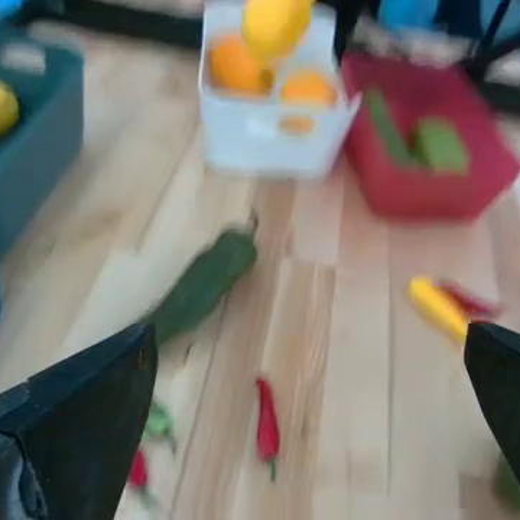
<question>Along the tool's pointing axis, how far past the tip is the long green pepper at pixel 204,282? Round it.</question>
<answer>20 centimetres</answer>
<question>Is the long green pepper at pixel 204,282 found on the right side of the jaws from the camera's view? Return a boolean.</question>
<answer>False</answer>
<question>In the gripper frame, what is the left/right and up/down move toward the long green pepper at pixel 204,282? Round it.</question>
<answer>Left: 5 centimetres, down: 6 centimetres</answer>
